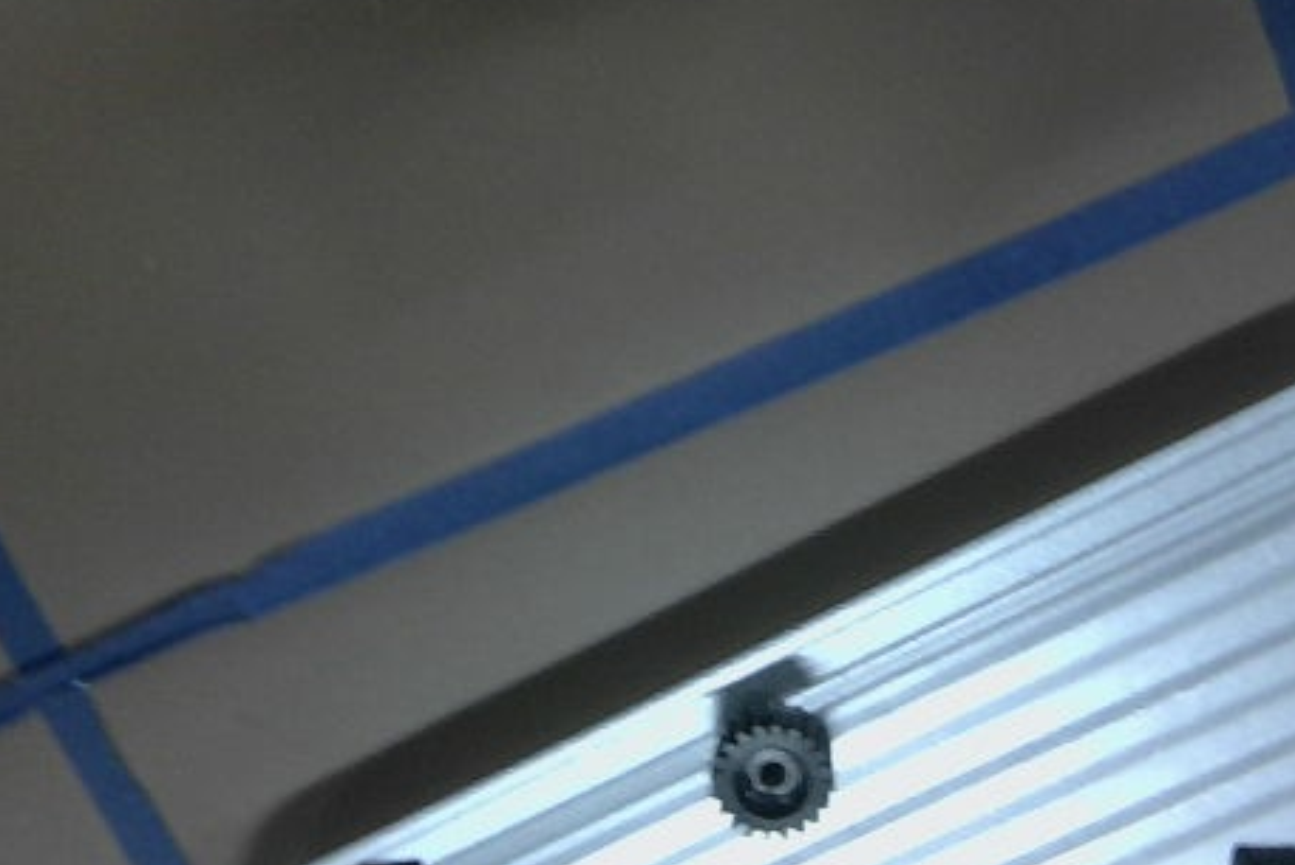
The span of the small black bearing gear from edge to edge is 2.0 cm.
